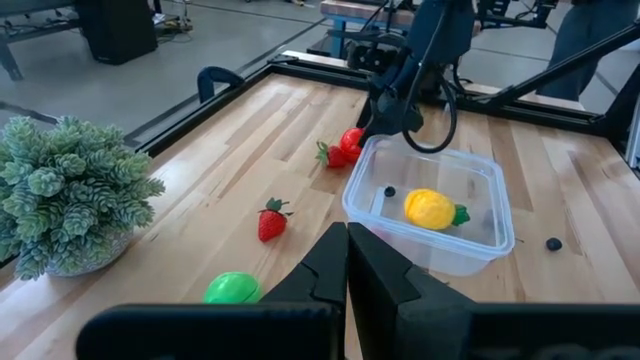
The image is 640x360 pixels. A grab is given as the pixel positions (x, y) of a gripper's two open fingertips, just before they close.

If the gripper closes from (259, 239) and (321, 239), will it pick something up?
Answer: No

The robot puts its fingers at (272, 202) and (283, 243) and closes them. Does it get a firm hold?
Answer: Yes

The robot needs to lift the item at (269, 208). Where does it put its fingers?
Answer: [[251, 224], [295, 223]]

